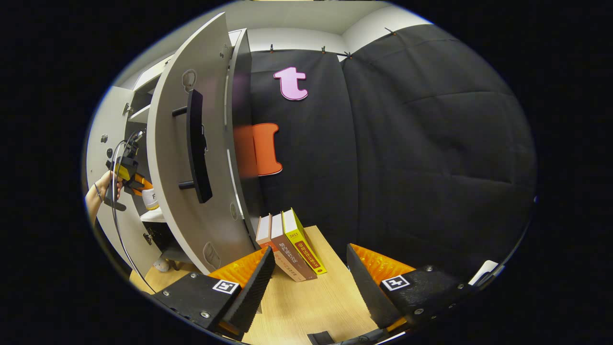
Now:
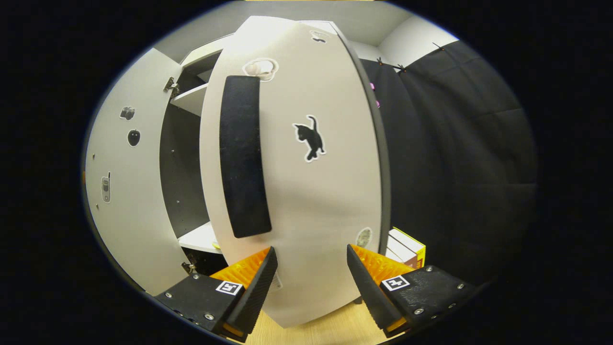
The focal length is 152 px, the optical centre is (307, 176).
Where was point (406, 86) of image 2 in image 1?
[345, 73]
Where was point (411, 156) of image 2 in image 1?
[336, 141]
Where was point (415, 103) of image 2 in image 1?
[353, 89]
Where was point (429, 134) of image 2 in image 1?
[363, 119]
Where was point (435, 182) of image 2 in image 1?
[366, 164]
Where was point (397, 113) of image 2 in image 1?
[325, 101]
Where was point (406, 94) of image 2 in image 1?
[343, 81]
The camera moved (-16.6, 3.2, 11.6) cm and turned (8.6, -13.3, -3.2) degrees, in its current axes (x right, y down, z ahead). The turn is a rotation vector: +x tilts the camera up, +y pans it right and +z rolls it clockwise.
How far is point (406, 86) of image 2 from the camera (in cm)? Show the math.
Match in image 1: (345, 73)
Lens distortion: too large to triangulate
Depth by eye ≈ 68.9 cm
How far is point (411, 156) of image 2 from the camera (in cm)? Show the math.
Match in image 1: (336, 141)
Lens distortion: too large to triangulate
Depth by eye ≈ 59.9 cm
